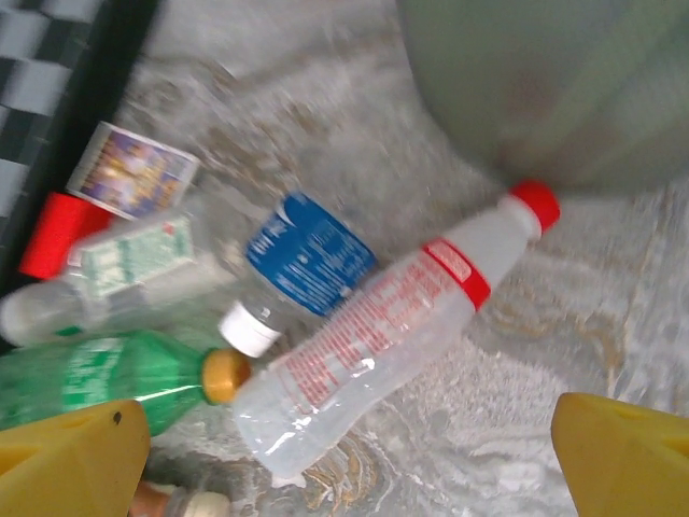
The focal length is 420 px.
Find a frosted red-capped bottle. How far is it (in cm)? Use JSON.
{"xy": [377, 334], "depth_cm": 20.3}
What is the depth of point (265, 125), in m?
0.309
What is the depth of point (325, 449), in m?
0.208
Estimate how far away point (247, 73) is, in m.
0.322
